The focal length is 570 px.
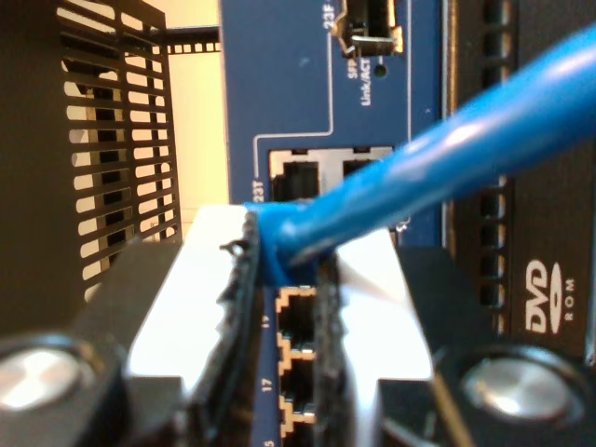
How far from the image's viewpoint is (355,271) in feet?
0.287

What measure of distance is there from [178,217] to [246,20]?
43.6 centimetres

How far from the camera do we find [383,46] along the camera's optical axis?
11.6 centimetres

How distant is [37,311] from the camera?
31.4 centimetres

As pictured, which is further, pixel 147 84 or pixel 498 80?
pixel 147 84

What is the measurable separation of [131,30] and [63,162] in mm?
156

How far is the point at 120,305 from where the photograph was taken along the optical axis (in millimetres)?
77

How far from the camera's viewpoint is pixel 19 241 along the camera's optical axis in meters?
0.298

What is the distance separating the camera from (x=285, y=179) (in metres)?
0.122

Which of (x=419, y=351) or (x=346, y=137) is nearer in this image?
(x=419, y=351)

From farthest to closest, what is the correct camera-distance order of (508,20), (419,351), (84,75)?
(84,75) → (508,20) → (419,351)

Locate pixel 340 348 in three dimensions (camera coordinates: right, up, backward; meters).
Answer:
(0.004, -0.016, -0.070)

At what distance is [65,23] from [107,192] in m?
0.110

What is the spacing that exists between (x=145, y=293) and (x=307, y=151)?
0.053 meters

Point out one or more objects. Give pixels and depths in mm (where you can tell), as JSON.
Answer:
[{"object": "blue cable", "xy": [447, 150]}, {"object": "blue network switch", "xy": [307, 103], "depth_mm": 119}]

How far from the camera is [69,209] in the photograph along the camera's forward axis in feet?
1.133

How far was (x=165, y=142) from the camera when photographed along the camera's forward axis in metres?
0.502

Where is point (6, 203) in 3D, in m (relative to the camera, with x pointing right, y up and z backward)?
(-0.151, 0.009, -0.288)
